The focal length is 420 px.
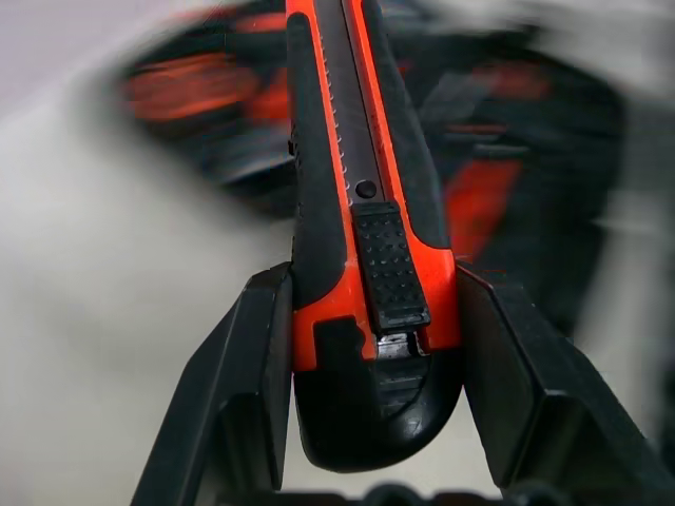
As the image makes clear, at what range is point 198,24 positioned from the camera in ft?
0.89

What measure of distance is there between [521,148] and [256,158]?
162 mm

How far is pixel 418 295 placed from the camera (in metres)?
0.09

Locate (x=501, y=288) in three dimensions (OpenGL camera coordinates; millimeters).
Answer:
(31, -7, -78)

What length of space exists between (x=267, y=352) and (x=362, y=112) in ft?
0.26

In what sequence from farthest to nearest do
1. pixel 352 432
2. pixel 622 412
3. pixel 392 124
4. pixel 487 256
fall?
pixel 487 256 > pixel 392 124 > pixel 352 432 > pixel 622 412

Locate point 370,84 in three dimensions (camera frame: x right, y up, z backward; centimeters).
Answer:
(1.0, 5.0, -12.2)

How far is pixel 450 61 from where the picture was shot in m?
0.29

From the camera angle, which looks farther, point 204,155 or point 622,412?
point 204,155

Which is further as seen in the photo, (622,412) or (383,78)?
(383,78)

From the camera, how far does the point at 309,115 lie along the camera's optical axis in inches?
4.67

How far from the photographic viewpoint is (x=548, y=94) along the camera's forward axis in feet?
0.94

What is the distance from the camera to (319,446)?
0.09m

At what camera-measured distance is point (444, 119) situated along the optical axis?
258mm

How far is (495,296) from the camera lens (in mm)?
76

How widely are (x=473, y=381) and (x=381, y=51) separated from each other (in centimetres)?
10.2

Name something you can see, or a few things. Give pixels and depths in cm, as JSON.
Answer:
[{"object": "knife", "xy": [359, 158], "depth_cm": 11.0}]
